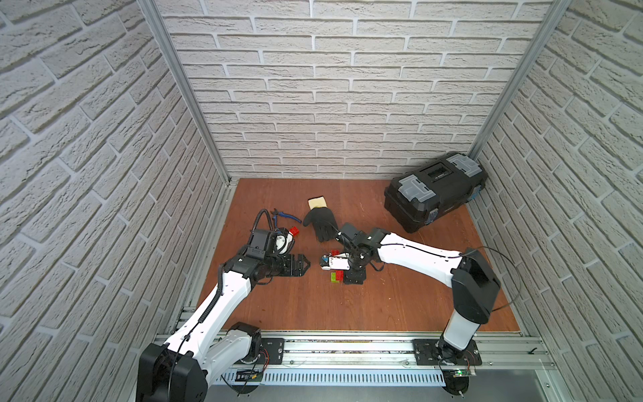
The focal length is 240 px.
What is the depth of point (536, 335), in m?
0.799
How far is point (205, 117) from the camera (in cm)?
99.9
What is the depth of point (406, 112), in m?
0.998
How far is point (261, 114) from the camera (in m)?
1.003
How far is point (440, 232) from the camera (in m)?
1.040
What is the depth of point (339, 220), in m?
1.079
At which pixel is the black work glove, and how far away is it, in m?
(321, 217), 1.079 m
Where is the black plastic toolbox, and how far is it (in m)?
(417, 197), 0.925 m
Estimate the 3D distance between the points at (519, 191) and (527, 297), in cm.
36.6
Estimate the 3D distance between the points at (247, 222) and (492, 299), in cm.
91.4
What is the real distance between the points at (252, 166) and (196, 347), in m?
0.927
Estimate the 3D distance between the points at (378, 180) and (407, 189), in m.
0.293
